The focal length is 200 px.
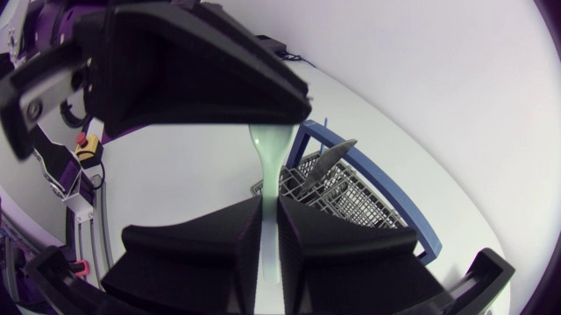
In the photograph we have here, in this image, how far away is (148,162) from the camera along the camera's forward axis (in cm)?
42.0

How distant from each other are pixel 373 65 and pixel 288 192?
60.9 centimetres

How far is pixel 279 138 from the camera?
9.3 cm

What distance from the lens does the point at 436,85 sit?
1.418 feet

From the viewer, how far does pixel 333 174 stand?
0.931 ft

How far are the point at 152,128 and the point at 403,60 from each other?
809 mm

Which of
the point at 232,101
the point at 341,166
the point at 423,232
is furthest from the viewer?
the point at 341,166

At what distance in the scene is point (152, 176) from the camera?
1.291 feet

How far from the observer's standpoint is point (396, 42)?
49.1cm

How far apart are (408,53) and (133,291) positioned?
724mm

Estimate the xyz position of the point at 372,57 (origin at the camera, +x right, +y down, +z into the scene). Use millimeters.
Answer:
(358, -325, 600)

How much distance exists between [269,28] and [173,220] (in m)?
1.132

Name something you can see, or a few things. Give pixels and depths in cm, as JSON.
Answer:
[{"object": "pale green plastic utensil", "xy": [267, 162], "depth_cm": 9.5}]

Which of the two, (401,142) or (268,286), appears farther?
(401,142)

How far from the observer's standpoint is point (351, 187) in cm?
26.9

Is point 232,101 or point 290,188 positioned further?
point 290,188

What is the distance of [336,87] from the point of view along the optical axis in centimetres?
74.2

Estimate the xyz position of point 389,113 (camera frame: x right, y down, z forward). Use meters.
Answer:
(0.425, -0.124, 0.628)
